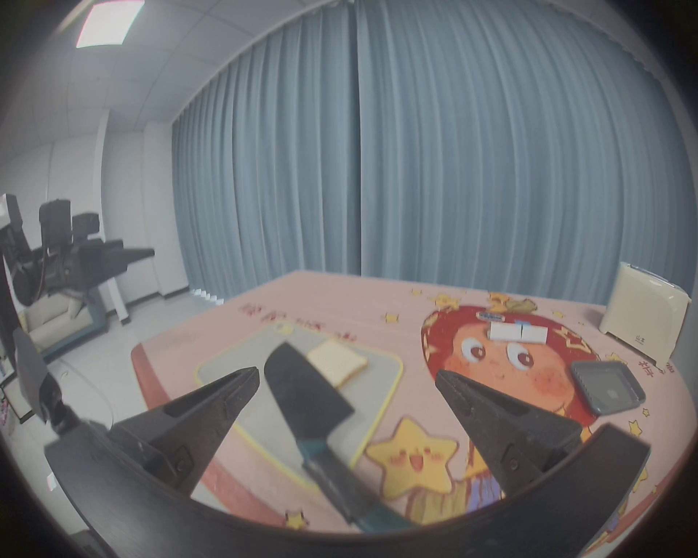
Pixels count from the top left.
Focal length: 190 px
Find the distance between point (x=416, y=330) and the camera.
32.2 centimetres
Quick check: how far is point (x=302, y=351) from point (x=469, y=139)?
114.6 centimetres
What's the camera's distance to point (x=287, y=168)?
120.9 centimetres
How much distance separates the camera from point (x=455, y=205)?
85.3 centimetres
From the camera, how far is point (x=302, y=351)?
27.5 centimetres
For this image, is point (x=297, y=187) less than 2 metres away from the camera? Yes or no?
Yes
